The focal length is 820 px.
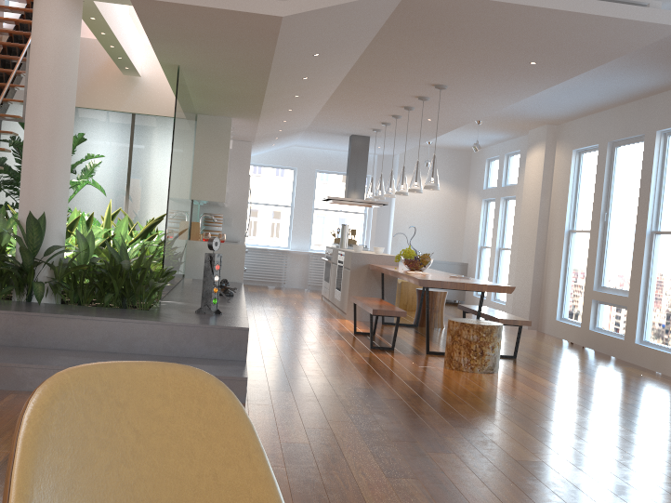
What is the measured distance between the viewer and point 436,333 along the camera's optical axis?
9414 mm

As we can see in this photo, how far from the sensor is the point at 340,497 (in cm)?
321

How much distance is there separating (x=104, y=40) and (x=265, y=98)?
66.3 inches

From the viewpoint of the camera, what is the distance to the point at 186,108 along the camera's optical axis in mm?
7819

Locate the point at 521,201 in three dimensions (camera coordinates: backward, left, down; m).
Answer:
(-11.83, -2.69, -0.72)

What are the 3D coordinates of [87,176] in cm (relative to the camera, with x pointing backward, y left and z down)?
(-934, 277, -84)

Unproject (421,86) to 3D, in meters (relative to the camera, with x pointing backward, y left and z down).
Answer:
(-7.96, -0.83, -1.59)

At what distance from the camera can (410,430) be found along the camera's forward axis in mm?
4471

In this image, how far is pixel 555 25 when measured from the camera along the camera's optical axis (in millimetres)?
5420

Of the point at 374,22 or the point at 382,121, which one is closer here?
the point at 374,22

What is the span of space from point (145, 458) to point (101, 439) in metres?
0.09

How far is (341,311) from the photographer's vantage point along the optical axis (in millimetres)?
10652

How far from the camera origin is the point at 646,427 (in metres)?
5.06

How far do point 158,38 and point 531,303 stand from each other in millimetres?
6656

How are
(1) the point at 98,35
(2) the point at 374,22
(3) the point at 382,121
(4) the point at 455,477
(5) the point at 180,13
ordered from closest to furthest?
(4) the point at 455,477, (5) the point at 180,13, (2) the point at 374,22, (1) the point at 98,35, (3) the point at 382,121

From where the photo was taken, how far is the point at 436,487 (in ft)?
11.3

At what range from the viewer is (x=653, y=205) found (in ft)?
26.7

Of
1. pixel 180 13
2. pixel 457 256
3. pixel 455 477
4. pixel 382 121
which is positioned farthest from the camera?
pixel 457 256

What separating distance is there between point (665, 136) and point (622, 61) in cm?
149

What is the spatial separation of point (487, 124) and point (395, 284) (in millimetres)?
2738

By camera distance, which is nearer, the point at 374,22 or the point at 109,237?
the point at 374,22

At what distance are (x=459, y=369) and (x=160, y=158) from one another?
514cm
